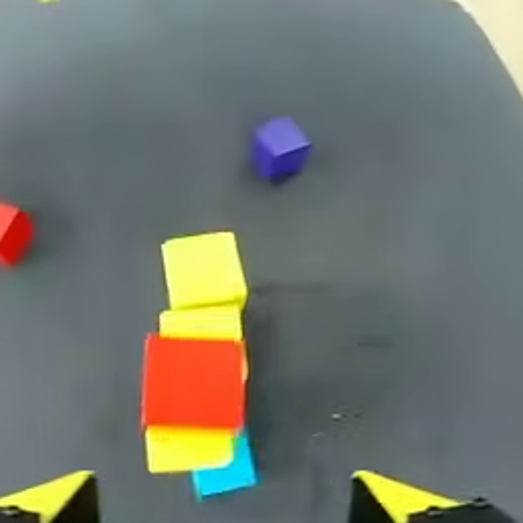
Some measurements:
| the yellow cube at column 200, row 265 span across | 0.031m |
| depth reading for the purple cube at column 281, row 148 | 0.267m |
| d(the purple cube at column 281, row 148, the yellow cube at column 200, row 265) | 0.142m |
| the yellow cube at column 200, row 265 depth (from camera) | 0.170m |
